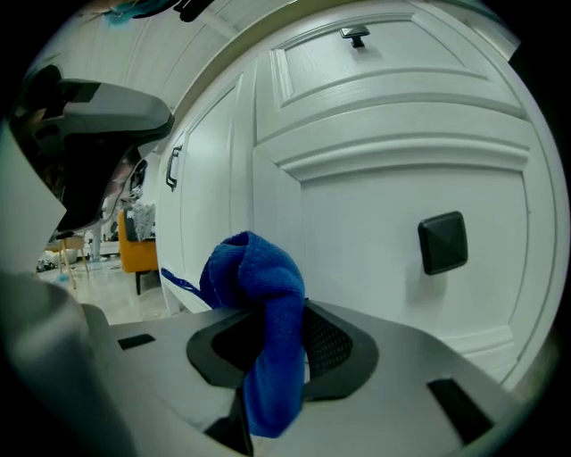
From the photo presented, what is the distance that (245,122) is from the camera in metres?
0.132

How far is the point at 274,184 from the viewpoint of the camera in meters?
0.109

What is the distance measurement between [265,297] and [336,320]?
0.152 feet

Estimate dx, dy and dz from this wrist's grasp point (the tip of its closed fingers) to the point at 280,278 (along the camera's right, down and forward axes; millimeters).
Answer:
(3, -22, -22)

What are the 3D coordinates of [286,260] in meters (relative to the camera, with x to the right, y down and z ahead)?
(0.000, 0.020, 0.094)

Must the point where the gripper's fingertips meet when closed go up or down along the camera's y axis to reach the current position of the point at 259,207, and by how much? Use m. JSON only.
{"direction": "up", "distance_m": 0.075}

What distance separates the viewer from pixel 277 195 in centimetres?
10.8

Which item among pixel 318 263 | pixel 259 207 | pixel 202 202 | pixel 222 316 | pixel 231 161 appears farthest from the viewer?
pixel 202 202

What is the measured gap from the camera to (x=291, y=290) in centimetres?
8.6

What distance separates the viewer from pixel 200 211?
19.6 centimetres

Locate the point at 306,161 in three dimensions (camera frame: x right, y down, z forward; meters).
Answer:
(0.015, -0.053, 0.093)

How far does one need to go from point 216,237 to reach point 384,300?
0.624 feet

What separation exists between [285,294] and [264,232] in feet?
0.183

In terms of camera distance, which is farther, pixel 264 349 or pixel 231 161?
pixel 231 161

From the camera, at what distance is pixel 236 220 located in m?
0.137

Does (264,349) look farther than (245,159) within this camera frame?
No

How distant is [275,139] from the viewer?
107 mm

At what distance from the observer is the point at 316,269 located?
9.9 centimetres

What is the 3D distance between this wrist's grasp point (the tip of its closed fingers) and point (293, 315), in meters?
0.026

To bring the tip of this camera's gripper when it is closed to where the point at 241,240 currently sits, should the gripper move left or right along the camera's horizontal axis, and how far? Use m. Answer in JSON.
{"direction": "left", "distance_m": 0.026}

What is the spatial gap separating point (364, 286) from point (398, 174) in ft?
0.256

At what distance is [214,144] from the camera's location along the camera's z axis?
17.8 cm

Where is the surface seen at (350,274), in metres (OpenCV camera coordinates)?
(0.045, 0.030, 0.086)

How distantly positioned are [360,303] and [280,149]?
13.7cm

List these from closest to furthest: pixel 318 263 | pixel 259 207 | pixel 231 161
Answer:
pixel 318 263, pixel 259 207, pixel 231 161

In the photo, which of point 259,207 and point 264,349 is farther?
point 259,207

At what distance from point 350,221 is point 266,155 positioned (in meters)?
0.092
